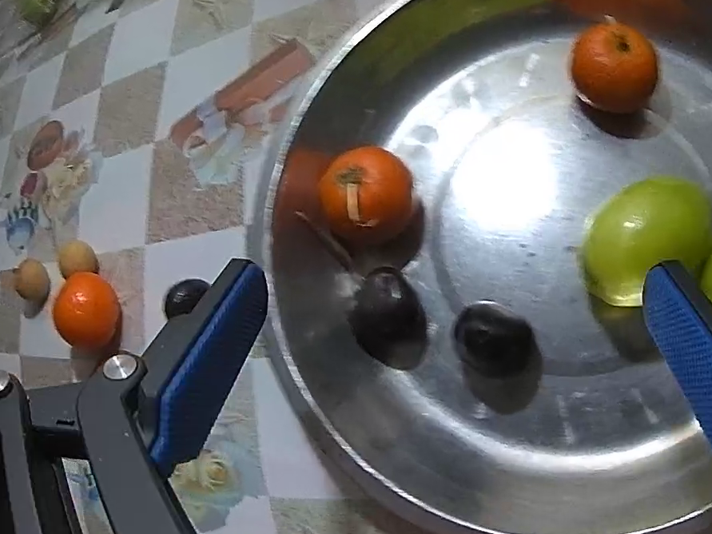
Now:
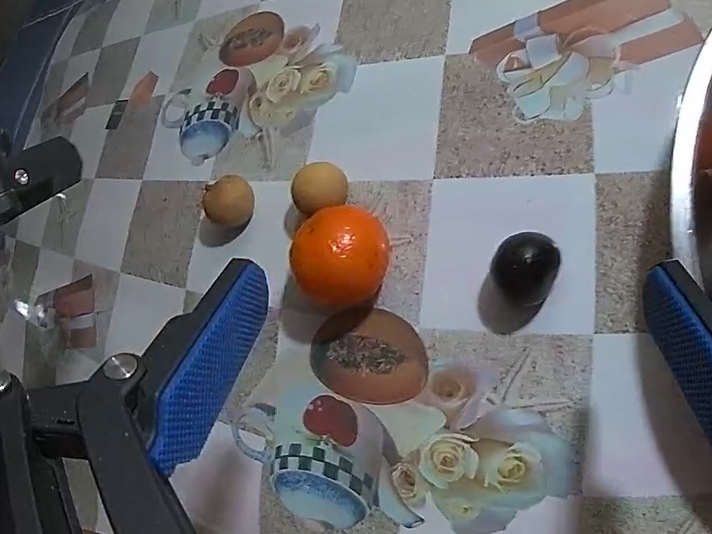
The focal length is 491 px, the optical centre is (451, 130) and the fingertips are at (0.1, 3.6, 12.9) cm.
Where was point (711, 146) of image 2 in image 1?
[302, 191]
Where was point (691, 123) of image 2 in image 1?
[277, 174]
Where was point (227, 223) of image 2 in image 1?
[32, 298]
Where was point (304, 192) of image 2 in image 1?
[63, 265]
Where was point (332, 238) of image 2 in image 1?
[71, 297]
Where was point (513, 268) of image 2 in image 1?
[171, 308]
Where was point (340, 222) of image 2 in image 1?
[77, 284]
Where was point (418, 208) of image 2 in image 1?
[138, 269]
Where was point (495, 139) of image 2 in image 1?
[181, 206]
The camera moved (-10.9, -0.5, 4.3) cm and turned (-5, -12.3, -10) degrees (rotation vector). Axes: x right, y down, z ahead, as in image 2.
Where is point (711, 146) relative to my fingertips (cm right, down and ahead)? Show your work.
Match in image 1: (302, 191)
Lens distortion: too large to triangulate
Depth by eye ≈ 15.1 cm
Right of the camera ≈ 8.9 cm
Down from the camera ≈ 0.6 cm
Offset = (right, down, depth) − fingertips = (8.9, 0.6, 15.1) − (0.1, 3.6, 12.9) = (8.8, -3.0, 2.2) cm
Between the fingers? no
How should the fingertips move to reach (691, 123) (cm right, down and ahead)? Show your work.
Match in image 1: (277, 174)
Lens distortion: too large to triangulate
Depth by eye ≈ 14.8 cm
Right of the camera ≈ 7.9 cm
Down from the camera ≈ -0.2 cm
Offset = (right, down, depth) − fingertips = (7.9, -0.2, 14.8) − (0.1, 3.6, 12.9) = (7.8, -3.8, 1.9) cm
Between the fingers? no
